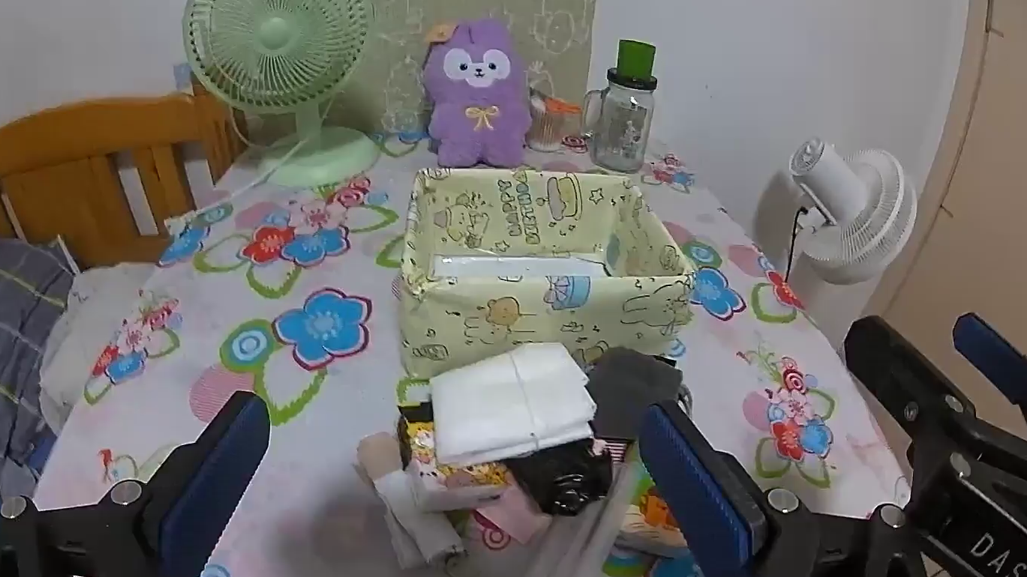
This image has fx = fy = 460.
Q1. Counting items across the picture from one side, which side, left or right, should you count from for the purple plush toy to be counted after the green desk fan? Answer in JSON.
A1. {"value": "left"}

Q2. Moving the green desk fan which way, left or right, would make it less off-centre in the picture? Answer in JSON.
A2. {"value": "right"}

